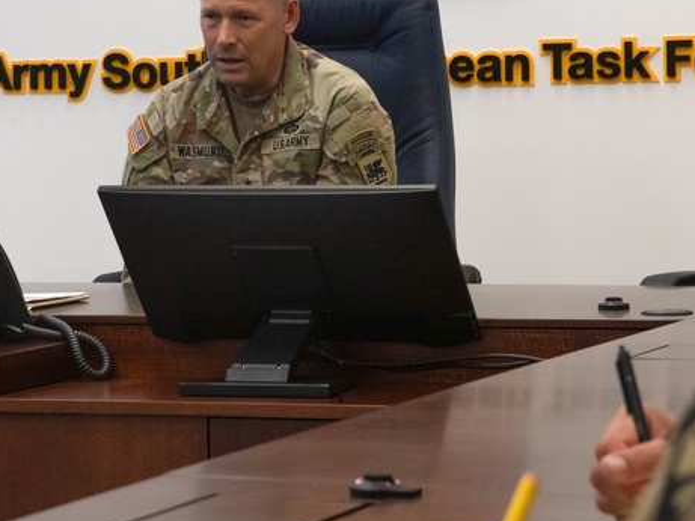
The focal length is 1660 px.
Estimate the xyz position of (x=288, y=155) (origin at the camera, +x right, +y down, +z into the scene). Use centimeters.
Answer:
(-14, -24, 383)

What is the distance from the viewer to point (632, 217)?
451 centimetres

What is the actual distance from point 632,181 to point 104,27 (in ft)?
5.25

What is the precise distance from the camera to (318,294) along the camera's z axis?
92.1 inches

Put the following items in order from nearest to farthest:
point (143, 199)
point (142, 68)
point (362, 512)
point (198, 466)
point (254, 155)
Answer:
1. point (362, 512)
2. point (198, 466)
3. point (143, 199)
4. point (254, 155)
5. point (142, 68)

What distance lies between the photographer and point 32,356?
2.52m

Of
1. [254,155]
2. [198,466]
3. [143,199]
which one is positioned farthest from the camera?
[254,155]

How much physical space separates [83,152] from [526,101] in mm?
1339

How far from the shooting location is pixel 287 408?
225 cm

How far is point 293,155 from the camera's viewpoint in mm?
3822

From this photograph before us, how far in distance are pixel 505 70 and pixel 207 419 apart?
241 cm

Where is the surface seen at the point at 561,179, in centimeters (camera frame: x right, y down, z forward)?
(59, -22, 454)

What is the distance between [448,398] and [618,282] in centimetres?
288

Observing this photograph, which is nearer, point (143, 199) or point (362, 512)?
point (362, 512)

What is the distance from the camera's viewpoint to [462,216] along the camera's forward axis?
184 inches

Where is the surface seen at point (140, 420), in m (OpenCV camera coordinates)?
(-0.29, 0.22, 2.32)

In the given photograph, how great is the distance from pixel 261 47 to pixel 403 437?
91.2 inches

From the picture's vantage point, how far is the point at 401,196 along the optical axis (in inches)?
84.5

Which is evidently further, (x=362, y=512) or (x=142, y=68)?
(x=142, y=68)

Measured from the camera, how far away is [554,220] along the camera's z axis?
180 inches

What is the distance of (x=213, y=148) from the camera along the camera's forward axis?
393cm

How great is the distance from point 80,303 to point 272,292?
0.67 m

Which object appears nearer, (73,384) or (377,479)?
(377,479)
